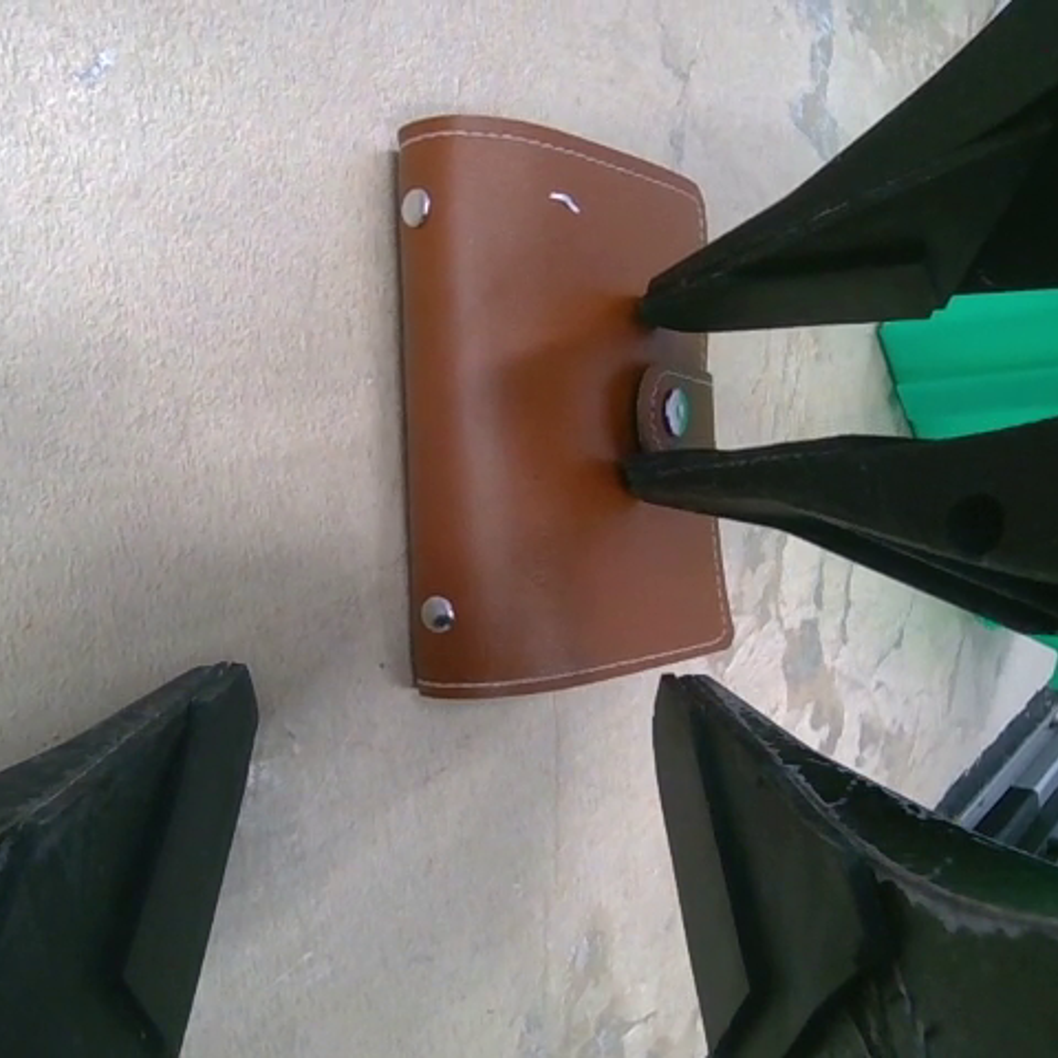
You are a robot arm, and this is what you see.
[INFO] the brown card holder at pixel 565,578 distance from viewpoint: 17.6cm
